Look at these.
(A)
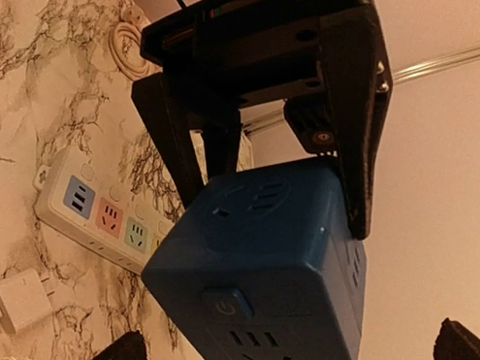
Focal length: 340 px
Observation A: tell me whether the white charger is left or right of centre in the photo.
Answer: left
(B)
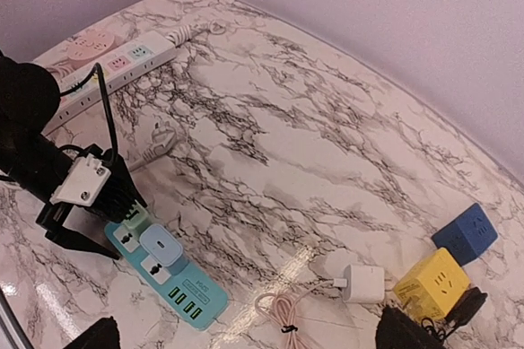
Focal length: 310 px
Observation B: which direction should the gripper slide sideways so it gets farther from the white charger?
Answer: left
